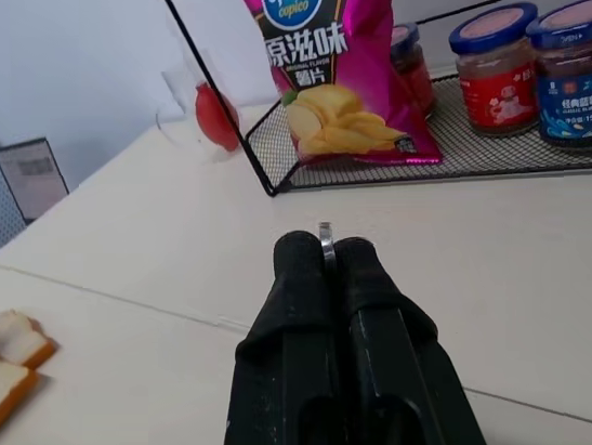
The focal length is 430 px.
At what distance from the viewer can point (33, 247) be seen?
612 mm

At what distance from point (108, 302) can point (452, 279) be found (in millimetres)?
308

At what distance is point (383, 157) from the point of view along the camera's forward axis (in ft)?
1.206

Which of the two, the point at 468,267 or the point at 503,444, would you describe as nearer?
the point at 503,444

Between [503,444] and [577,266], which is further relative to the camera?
[577,266]

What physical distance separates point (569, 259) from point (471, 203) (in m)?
0.081

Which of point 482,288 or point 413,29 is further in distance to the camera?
point 413,29

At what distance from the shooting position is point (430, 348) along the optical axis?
2.68 inches

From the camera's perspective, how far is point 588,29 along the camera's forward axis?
0.827 ft

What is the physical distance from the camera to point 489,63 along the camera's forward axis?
0.314 meters

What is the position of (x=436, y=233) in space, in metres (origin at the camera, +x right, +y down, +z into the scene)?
(0.097, 0.007, 0.297)

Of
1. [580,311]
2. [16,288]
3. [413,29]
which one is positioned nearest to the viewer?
[580,311]

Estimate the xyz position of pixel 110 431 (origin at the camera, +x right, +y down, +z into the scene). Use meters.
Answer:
(-0.120, 0.135, 0.268)

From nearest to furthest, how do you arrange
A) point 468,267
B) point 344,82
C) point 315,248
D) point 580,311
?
point 315,248, point 580,311, point 468,267, point 344,82

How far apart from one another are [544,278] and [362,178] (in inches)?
7.16

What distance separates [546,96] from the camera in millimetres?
287

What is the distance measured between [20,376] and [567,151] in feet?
1.449

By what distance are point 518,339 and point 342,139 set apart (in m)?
0.206

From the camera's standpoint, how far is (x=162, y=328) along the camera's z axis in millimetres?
332

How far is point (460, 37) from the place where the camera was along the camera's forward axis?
1.070ft

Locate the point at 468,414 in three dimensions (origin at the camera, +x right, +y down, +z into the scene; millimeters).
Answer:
(24, 27, 59)

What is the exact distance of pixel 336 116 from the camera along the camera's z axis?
34.4 cm

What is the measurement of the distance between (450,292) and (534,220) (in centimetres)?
7.5
